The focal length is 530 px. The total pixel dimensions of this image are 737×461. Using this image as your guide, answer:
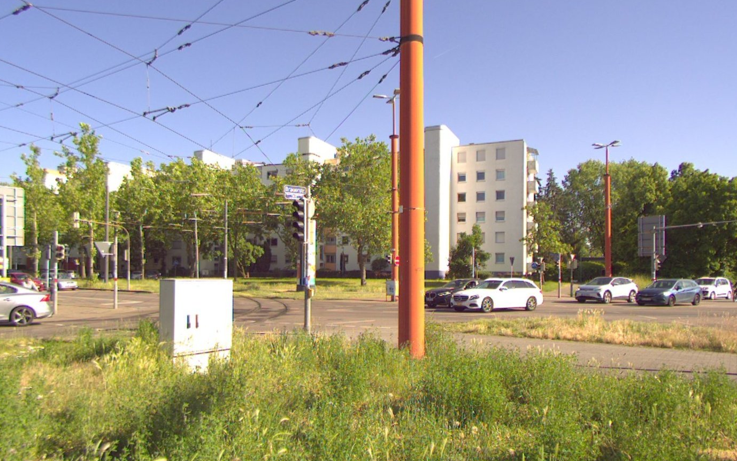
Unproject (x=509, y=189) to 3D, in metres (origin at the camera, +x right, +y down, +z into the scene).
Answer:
(19.02, -5.35, 74.25)

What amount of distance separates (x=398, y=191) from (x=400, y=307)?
6.22ft

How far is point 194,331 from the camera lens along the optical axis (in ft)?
25.2

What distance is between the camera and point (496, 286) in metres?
23.5

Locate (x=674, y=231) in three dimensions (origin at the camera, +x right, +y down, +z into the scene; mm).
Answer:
(34528, 246, 63081)

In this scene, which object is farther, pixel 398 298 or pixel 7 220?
pixel 7 220

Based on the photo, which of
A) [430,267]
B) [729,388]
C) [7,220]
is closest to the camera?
[729,388]

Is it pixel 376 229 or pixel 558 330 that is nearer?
pixel 558 330

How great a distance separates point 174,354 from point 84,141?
144ft

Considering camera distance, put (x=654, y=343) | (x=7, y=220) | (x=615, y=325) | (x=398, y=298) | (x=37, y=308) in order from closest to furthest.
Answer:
(x=398, y=298), (x=654, y=343), (x=615, y=325), (x=37, y=308), (x=7, y=220)

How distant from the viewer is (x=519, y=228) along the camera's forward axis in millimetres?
73324

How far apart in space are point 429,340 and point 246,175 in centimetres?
5582

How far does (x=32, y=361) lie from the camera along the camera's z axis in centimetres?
757

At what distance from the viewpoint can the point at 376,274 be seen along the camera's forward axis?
75219 mm

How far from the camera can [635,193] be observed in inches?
3203

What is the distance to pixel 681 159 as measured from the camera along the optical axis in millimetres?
84388

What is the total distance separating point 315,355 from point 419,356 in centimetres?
175

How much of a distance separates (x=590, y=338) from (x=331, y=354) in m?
7.21

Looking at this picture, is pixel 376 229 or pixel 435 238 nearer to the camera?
pixel 376 229

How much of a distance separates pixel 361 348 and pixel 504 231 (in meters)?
68.7

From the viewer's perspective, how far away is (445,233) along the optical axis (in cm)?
7557

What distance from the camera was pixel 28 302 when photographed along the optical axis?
16021mm

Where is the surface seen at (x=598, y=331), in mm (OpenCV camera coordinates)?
(5520, 2368, 13104)
